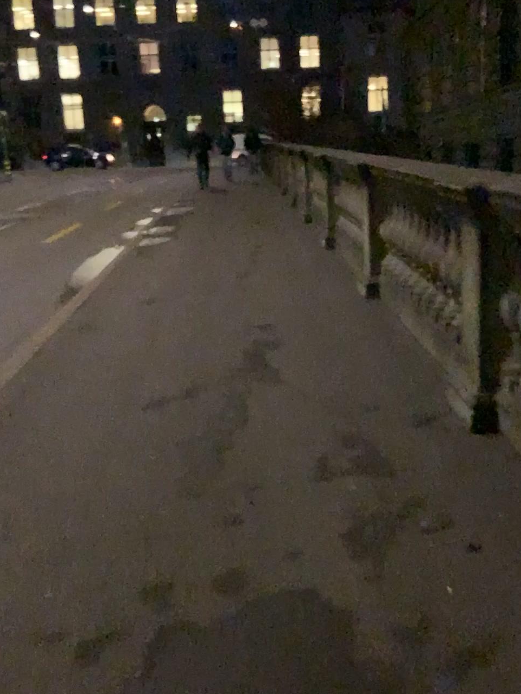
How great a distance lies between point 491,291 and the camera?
3697mm

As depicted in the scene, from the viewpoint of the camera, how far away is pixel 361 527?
9.79ft

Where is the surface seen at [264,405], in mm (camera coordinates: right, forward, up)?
(17, 4446, -301)

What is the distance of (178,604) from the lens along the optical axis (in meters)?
2.60

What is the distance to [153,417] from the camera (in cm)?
441

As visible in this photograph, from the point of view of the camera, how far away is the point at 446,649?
224cm

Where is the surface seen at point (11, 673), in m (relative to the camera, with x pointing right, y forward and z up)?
(-0.67, 2.32, -0.88)

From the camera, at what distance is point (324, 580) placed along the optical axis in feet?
8.71

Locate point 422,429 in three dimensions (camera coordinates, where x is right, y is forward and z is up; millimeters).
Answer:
(717, 3839, -369)

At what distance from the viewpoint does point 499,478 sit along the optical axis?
323 cm

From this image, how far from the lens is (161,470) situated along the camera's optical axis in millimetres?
3697

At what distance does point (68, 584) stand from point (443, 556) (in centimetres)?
119

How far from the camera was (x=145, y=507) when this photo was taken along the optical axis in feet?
10.9
